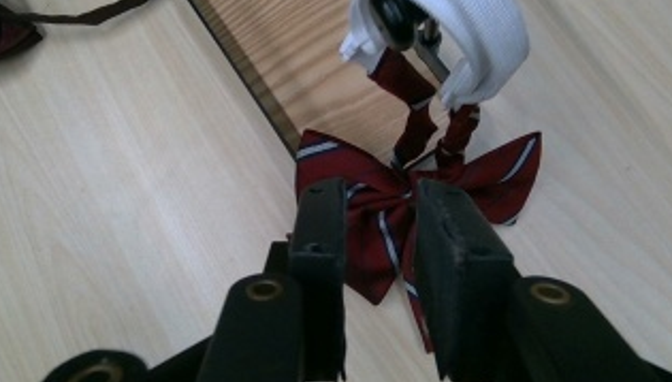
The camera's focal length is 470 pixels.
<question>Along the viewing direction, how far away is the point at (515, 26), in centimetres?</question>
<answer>about 9.3cm</answer>
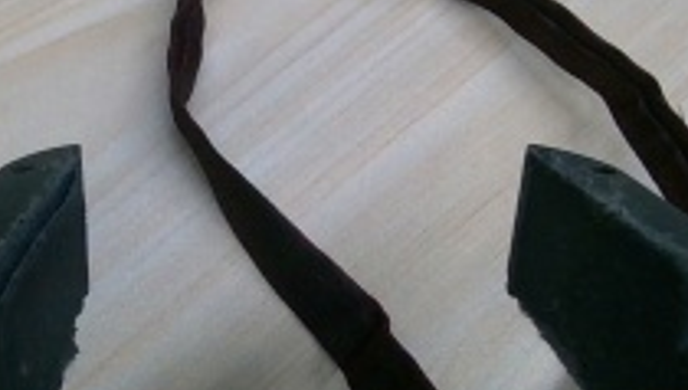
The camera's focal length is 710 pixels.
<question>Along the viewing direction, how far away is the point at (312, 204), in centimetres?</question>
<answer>about 16.1cm</answer>
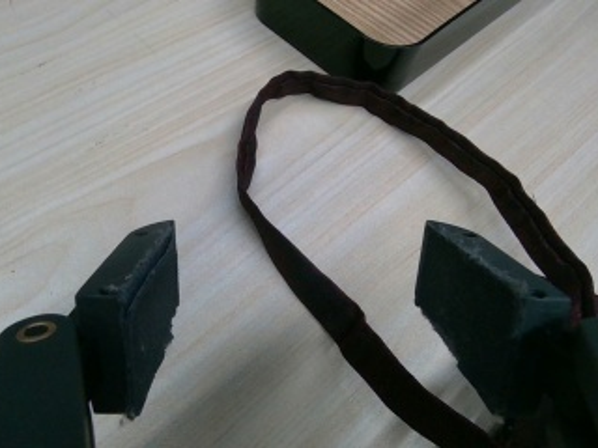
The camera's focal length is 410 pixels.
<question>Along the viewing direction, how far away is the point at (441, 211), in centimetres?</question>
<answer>about 17.6cm</answer>
